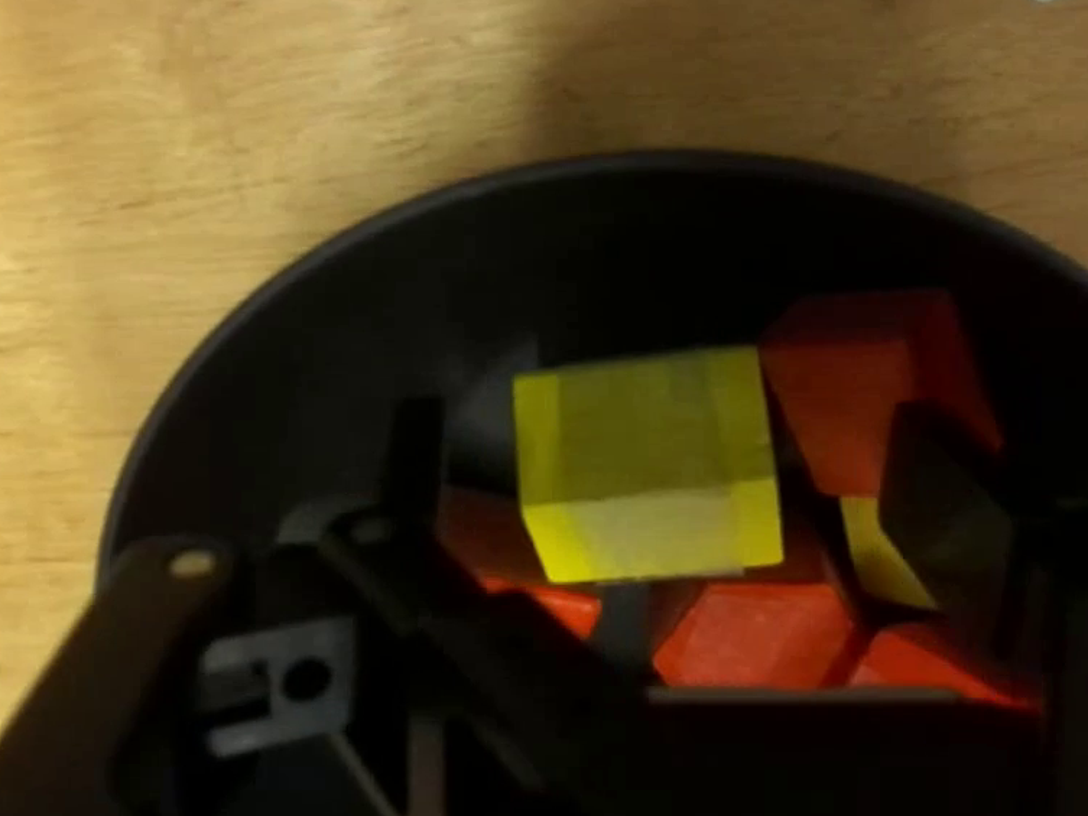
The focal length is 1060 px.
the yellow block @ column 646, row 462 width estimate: 3.7 cm
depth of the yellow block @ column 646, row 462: 15.3 cm
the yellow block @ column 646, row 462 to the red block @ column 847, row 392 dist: 3.2 cm
